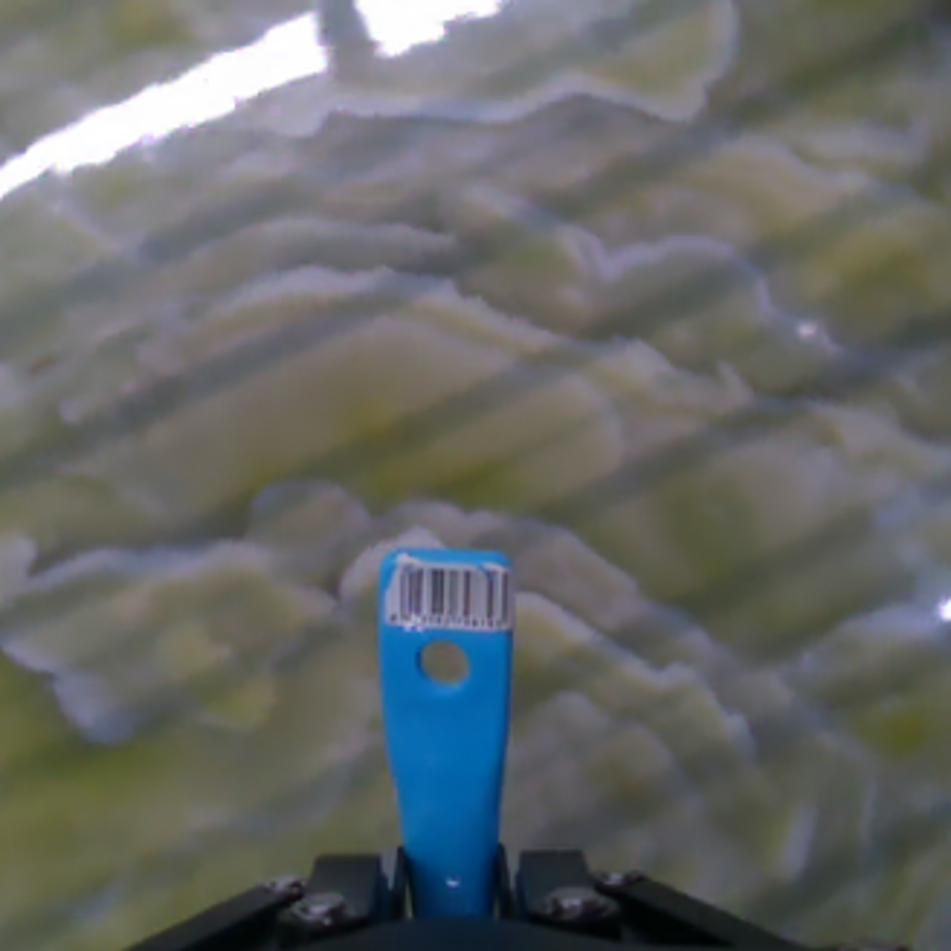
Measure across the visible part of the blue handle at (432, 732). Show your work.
Real span ≈ 1.4 cm
Endpoints: (387, 732), (505, 732)
Span in the image = 505 - 387 = 118 px
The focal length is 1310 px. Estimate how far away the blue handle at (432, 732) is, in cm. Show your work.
Distance from the camera = focal length * real span / span in the image = 1310 * 1.4 / 118 = 15.5 cm
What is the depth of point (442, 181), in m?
0.381
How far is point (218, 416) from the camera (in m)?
0.372
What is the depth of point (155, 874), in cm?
35.6
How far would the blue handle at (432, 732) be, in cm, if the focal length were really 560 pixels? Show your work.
Distance from the camera = focal length * real span / span in the image = 560 * 1.4 / 118 = 6.6 cm
